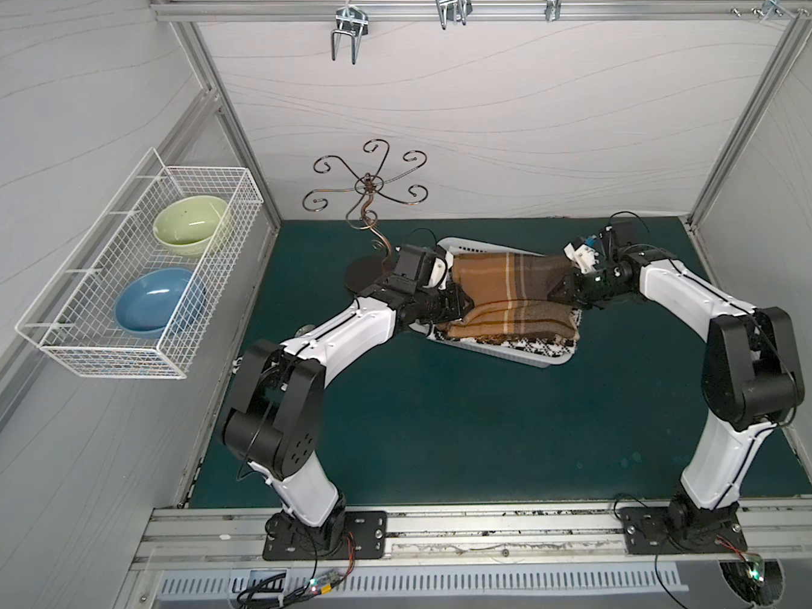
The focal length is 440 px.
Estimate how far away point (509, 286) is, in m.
0.925
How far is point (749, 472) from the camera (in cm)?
60.5
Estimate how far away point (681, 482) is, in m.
0.676
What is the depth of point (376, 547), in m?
0.738
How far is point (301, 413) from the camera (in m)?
0.463
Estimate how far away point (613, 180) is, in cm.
117.3
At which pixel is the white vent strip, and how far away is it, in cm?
(358, 580), 71.3 cm
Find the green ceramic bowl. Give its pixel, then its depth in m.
(184, 226), 0.749 m
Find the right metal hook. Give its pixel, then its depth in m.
(776, 5), 0.774 m
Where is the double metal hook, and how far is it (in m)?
(352, 20), 0.792 m
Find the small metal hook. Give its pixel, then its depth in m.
(552, 11), 0.789 m
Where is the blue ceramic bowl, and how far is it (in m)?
(161, 302), 0.677 m
